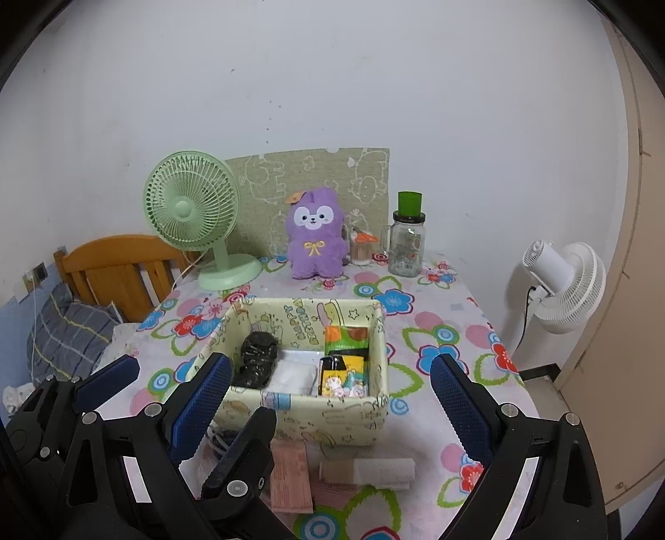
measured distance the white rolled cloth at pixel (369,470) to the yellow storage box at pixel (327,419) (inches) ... 2.9
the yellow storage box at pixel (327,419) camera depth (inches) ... 8.2
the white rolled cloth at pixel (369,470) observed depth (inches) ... 8.0
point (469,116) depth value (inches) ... 19.2
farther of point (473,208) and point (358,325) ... point (473,208)
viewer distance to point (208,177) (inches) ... 16.0
